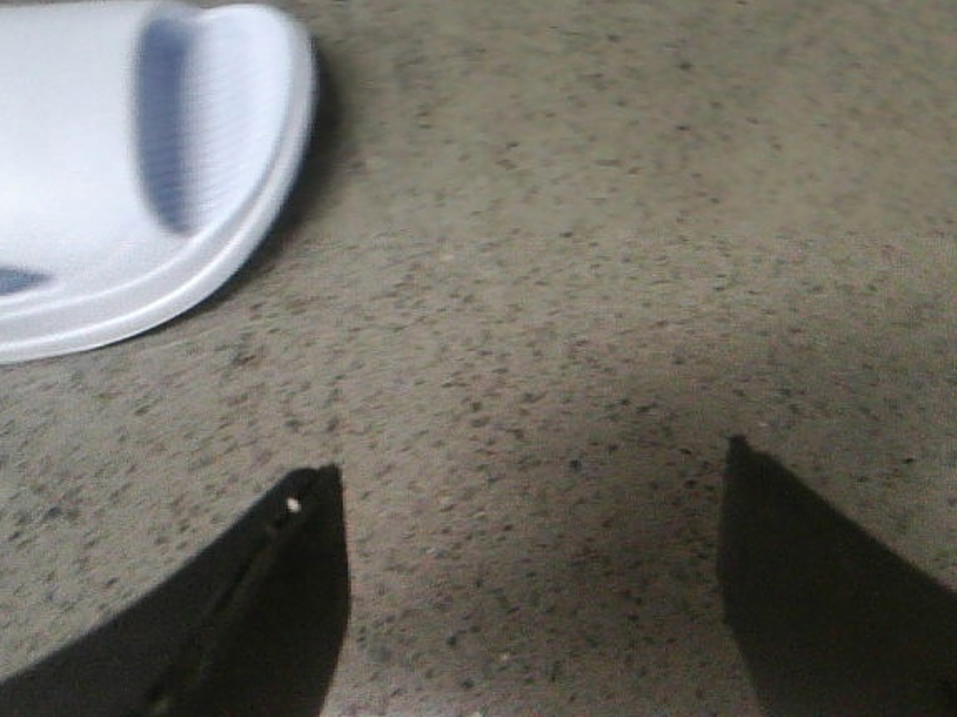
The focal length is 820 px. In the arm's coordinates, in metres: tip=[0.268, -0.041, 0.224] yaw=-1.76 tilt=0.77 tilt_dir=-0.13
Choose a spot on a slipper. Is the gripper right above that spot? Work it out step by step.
Slipper: pixel (147, 118)
Spot straight below the gripper: (561, 587)
Gap right in the image ≈ -0.114 m
Gap up in the image ≈ 0.129 m
Image right, in the arm's axes = (cos(yaw), sin(yaw)) = (cos(-1.76), sin(-1.76)) = (-0.188, -0.982)
Image up, in the arm's axes = (-sin(yaw), cos(yaw)) = (0.982, -0.188)
Move = gap right × image right + gap up × image up = -0.114 × (-0.188, -0.982) + 0.129 × (0.982, -0.188) = (0.148, 0.088) m
Target = tip + move = (0.268, -0.041) + (0.148, 0.088) = (0.416, 0.047) m
Distance to move = √(0.148² + 0.088²) = 0.172 m
Lined up (within 0.02 m)? 0.172 ≥ 0.02, so no
